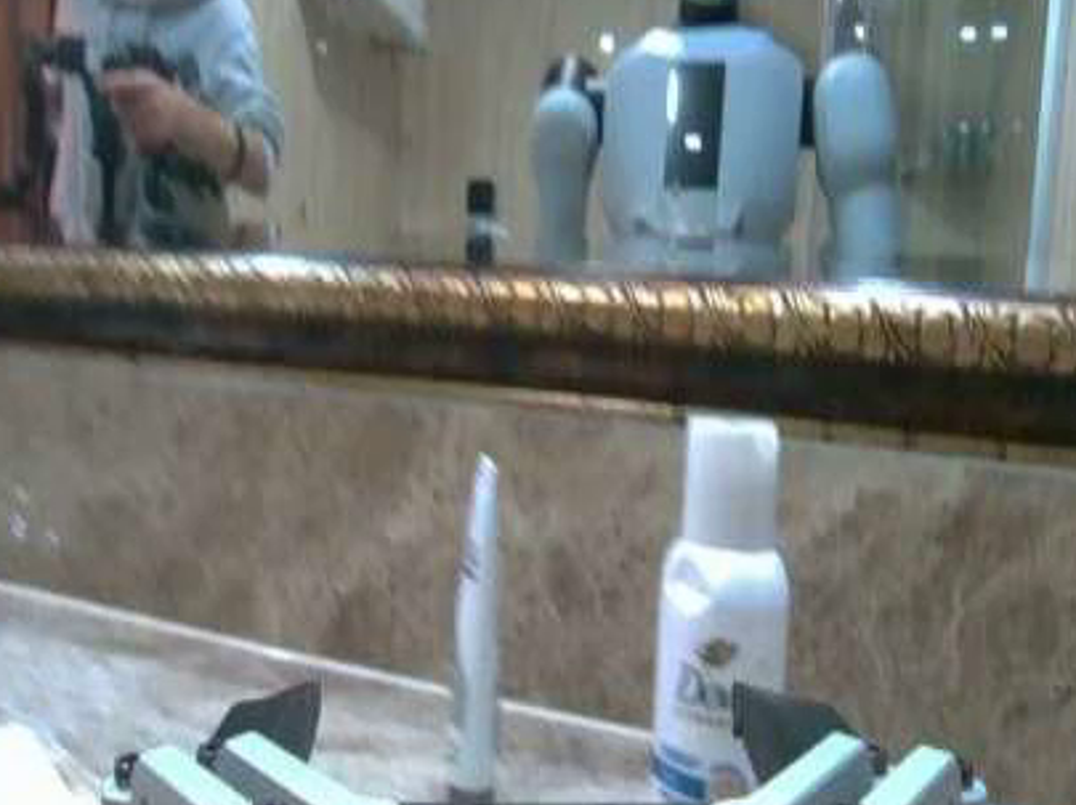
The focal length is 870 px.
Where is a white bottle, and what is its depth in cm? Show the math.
Pixel: (726, 580)
Opposite edges: (659, 607), (786, 614)
Size in pixels = sqrt((786 - 659)^2 + (614 - 607)^2) = 127 px
Physical size: about 3.7 cm
Distance = focal length * physical size / size in pixels = 870 * 3.7 / 127 = 25.3 cm
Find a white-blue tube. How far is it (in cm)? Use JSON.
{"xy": [479, 569], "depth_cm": 35.0}
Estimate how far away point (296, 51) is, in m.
2.463
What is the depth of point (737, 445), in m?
0.257
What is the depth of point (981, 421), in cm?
39.3
